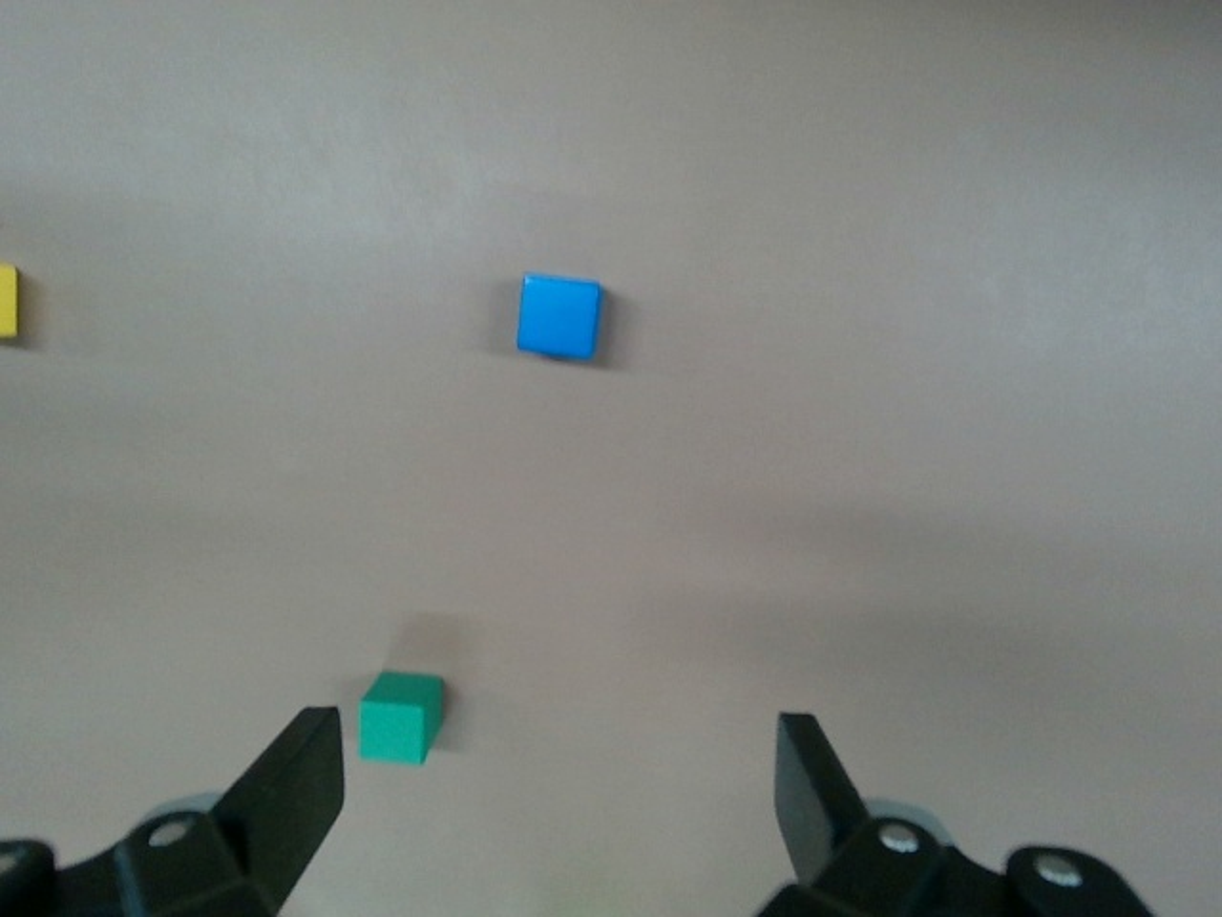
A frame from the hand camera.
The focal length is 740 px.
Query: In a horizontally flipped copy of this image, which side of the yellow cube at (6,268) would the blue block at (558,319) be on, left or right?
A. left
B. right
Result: A.
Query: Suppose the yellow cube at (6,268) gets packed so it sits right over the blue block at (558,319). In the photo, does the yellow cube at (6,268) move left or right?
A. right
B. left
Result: A.
